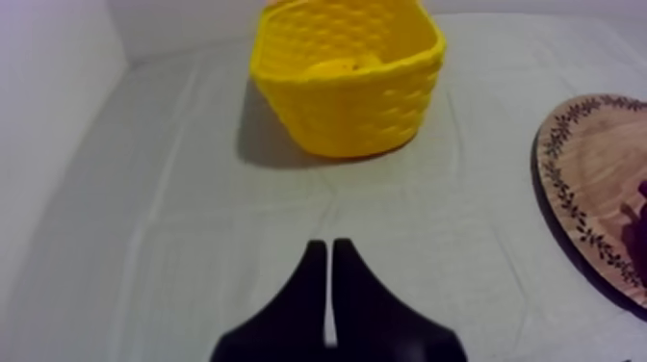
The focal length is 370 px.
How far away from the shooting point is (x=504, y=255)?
11.32 inches

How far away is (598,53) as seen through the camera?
1.600ft

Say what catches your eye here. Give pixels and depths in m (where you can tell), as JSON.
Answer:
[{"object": "cloth-covered tabletop", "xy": [183, 232], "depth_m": 0.364}, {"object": "yellow banana", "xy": [340, 68]}]

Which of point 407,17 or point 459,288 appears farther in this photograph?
point 407,17

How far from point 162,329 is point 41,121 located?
1.232 ft

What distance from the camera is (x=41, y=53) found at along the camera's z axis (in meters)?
0.415

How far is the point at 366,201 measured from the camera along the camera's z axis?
13.99 inches

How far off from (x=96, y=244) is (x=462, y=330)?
0.388 meters

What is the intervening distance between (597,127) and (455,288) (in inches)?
11.38

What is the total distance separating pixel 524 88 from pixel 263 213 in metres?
0.381

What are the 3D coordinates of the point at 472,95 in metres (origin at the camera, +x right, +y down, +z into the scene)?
(0.194, -0.115, 0.449)

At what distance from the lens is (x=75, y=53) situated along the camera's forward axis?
1.654 feet

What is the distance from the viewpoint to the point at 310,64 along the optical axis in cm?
50.7

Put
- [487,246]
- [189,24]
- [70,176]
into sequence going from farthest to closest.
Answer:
[189,24], [70,176], [487,246]

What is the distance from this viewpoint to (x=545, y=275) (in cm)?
26.5

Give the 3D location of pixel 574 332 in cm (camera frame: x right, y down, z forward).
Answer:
(19.6, 11.6, 22.4)

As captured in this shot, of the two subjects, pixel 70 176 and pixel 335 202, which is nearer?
pixel 335 202

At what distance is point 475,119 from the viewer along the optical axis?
41.7 cm
